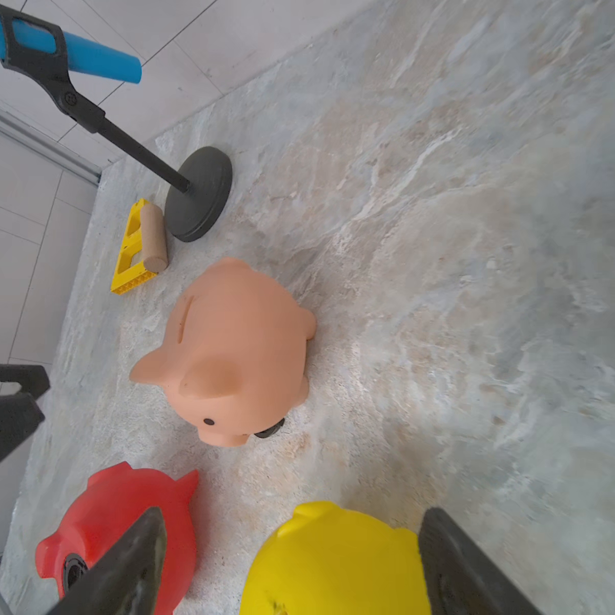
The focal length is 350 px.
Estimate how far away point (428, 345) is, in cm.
23.4
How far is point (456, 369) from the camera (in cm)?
22.0
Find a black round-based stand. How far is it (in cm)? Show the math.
Position in the image: (192, 210)
Edges: (176, 237), (220, 151)
Apparent size = sqrt((220 - 176)^2 + (237 - 151)^2) = 97 px
Real size ≈ 11.3 cm
Distance = focal length * real size / apparent size = 350 * 11.3 / 97 = 40.8 cm
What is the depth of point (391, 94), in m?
0.302
